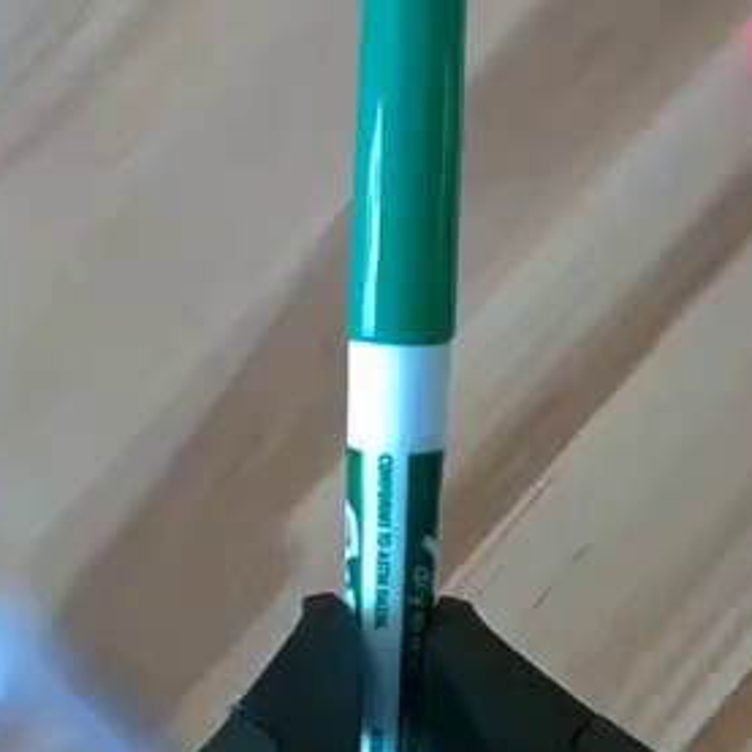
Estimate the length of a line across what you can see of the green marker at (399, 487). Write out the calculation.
Physical size ≈ 1.0 cm
Endpoints: (348, 486), (437, 489)
Apparent size = √((437 - 348)² + (489 - 486)²) = 89 px
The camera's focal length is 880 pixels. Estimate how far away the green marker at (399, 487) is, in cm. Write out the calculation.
Depth = focal length · physical size / apparent size = 880 · 1.0 / 89 = 9.9 cm
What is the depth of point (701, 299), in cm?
24.3
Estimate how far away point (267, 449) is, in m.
0.227
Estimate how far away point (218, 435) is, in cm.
22.5
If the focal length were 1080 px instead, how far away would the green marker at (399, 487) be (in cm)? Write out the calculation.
Depth = focal length · physical size / apparent size = 1080 · 1.0 / 89 = 12.1 cm
